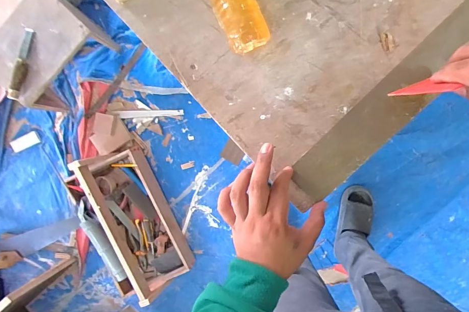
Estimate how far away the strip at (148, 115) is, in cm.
115.0
